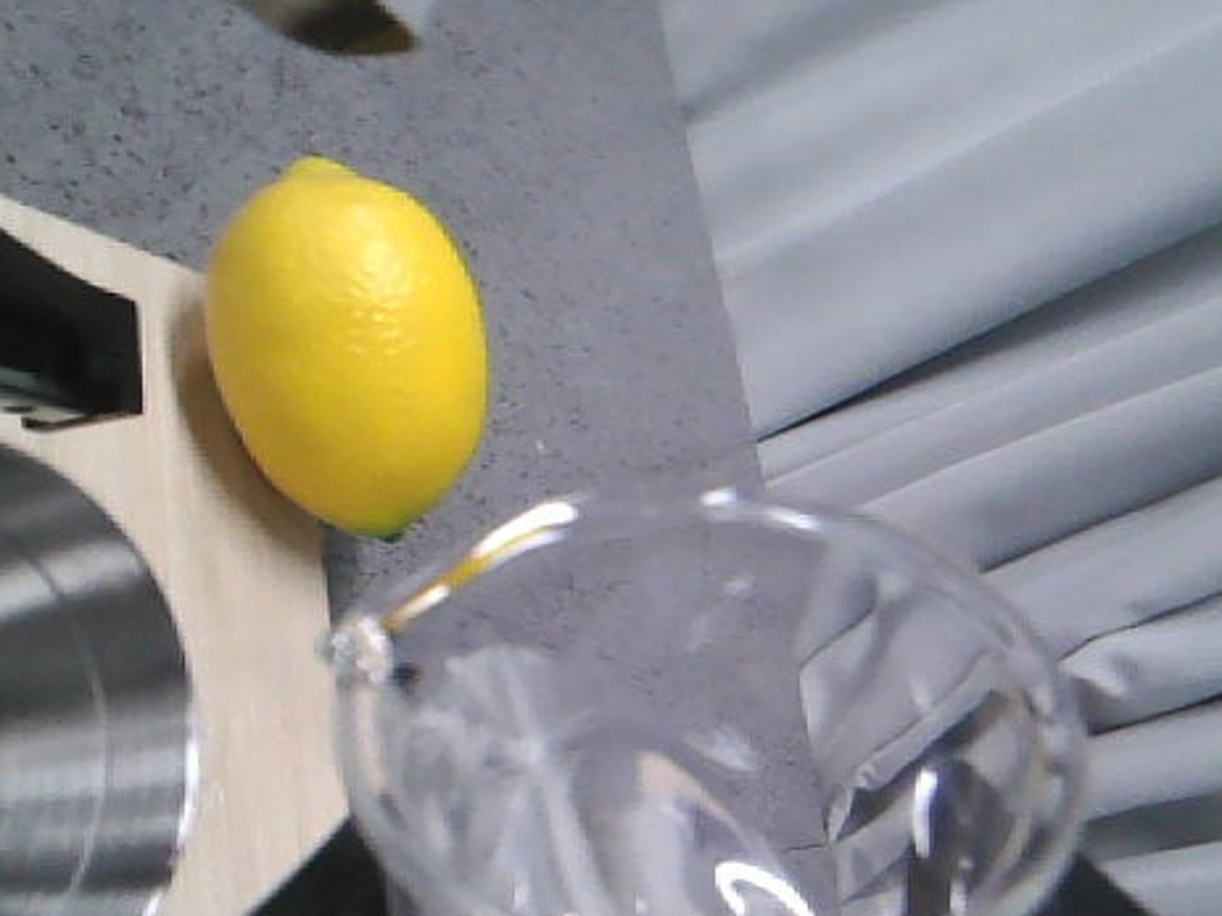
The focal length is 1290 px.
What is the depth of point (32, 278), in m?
0.173
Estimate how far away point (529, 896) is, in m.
0.123
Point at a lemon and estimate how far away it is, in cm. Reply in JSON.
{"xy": [344, 315], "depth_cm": 28.1}
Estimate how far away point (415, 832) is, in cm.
9.9
